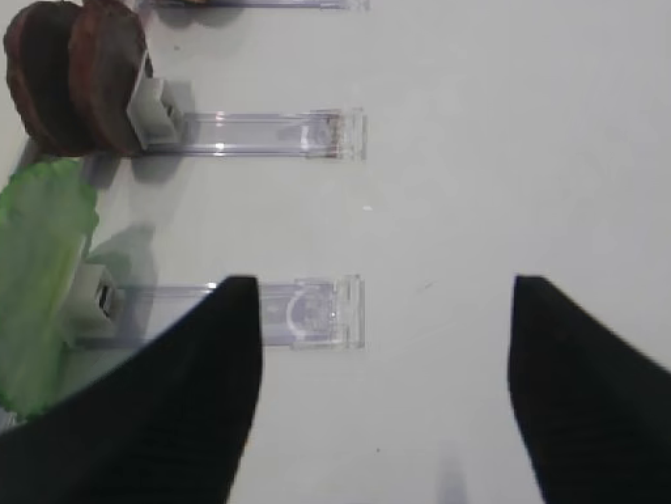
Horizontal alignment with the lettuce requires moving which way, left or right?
The lettuce? left.
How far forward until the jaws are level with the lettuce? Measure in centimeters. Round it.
Still 14 cm.
